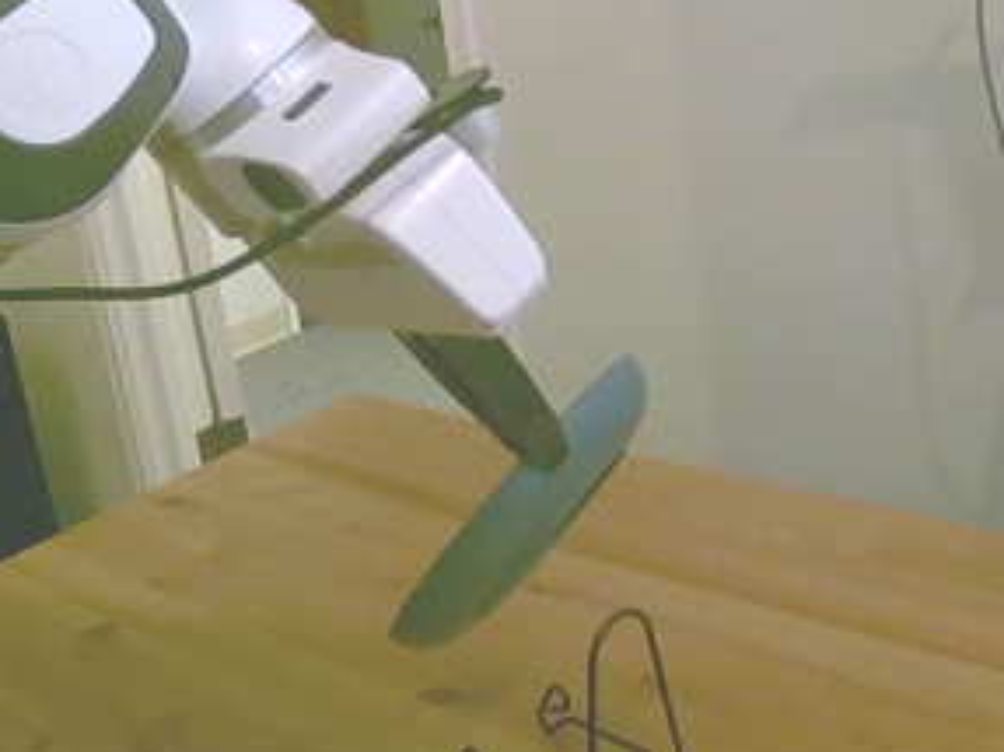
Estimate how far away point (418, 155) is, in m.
0.516
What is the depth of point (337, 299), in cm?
62.7
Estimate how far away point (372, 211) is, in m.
0.504
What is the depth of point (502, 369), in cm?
61.3
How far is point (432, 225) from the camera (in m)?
0.510
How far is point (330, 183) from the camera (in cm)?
50.4
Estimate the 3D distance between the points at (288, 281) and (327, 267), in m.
0.064
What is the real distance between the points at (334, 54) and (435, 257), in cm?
10.3
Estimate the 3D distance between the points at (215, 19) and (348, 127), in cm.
7.3
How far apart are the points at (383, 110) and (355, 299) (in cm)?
12.4
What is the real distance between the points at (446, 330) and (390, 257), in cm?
6.2
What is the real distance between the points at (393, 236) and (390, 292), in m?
0.068
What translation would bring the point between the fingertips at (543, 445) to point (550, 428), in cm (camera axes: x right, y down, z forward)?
0.3, -0.9, -0.8
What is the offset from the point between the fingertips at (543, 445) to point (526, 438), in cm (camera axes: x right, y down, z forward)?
-0.8, -0.5, -1.6
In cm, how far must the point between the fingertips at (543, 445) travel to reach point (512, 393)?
3.8
